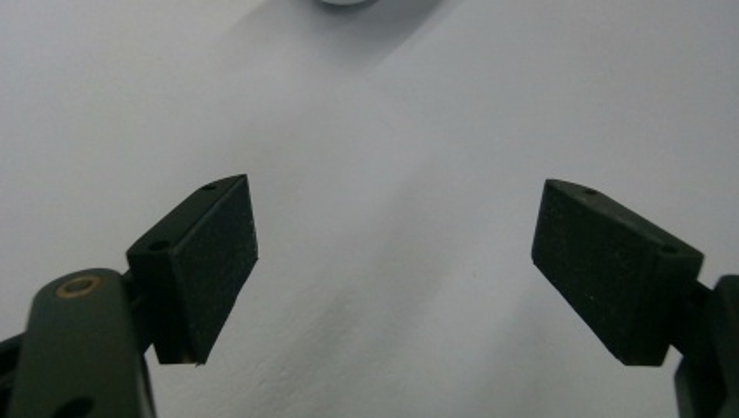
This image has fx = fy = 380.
Kindly provide the distance between the surface at 386,399 and the surface at 88,74.
=> I get 24.3 cm.
Depth to the surface at 291,145, please.
=> About 19.8 cm.
how far away is the surface at 577,82 from the camera in this shot
=> Around 20.7 cm.
Now determine: the surface at 494,314 or the surface at 88,74, which is farther from the camera?
=> It's the surface at 88,74.
